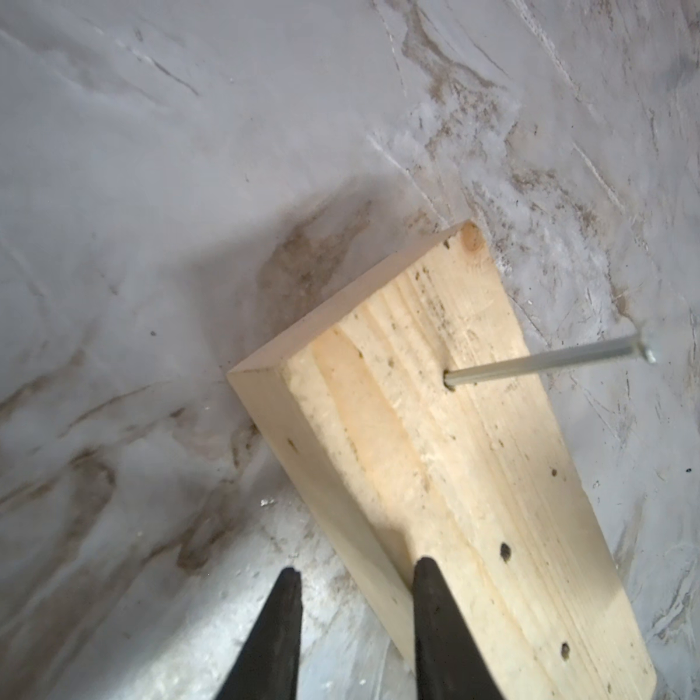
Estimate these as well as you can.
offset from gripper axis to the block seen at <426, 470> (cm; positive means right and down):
+2.1, -2.0
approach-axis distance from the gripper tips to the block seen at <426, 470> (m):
0.016
